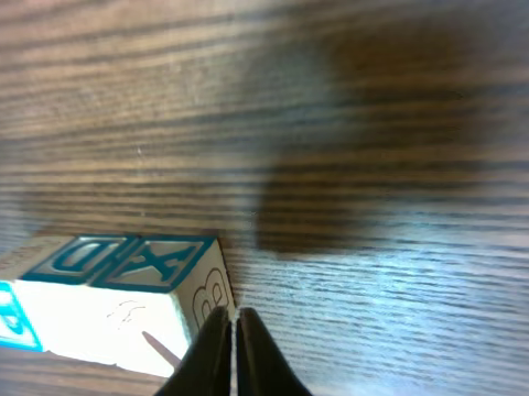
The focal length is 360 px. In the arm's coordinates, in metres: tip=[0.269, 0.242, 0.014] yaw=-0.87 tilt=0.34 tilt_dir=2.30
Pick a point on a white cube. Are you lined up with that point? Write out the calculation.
White cube: pixel (100, 298)
Where the gripper would land: (255, 275)
Gap right in the image ~ -0.037 m
Gap up in the image ~ 0.003 m
Image right, in the arm's axes = (cos(yaw), sin(yaw)) = (cos(-0.87), sin(-0.87)) = (0.645, -0.764)
Image up, in the arm's axes = (-sin(yaw), cos(yaw)) = (0.764, 0.645)
Move = gap right * image right + gap up * image up = -0.037 * (0.645, -0.764) + 0.003 * (0.764, 0.645) = (-0.022, 0.030) m
Target = tip + move = (0.269, 0.242) + (-0.022, 0.030) = (0.247, 0.272) m
Distance to move = sqrt((-0.022)**2 + 0.030**2) = 0.037 m
Lined up (within 0.02 m)? 0.037 >= 0.02, so no
